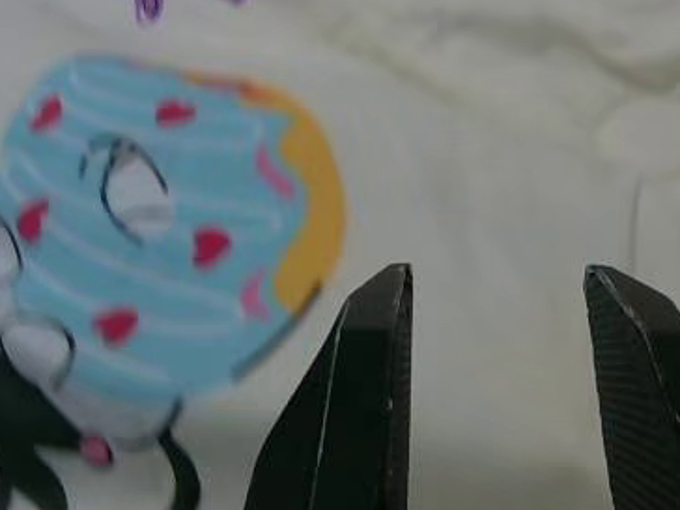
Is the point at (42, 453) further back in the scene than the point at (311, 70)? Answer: no
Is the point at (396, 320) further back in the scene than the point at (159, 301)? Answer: no
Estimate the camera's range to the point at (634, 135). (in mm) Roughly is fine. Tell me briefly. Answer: Roughly 233 millimetres from the viewpoint.
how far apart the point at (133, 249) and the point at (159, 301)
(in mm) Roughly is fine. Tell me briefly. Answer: About 22 millimetres.
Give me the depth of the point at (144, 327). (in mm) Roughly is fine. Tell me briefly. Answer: Looks like 230 millimetres.
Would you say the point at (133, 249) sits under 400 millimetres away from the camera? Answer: yes
